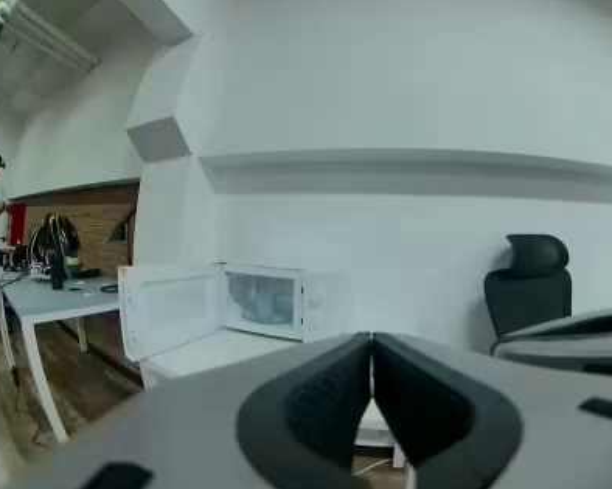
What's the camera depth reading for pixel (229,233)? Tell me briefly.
Maybe 1.233 metres.
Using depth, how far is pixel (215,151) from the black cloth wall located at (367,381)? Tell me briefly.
I can't answer that: there isn't a black cloth wall in the photo.
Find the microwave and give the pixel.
(252,300)
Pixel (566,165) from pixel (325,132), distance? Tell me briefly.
About 1.105 metres apart.
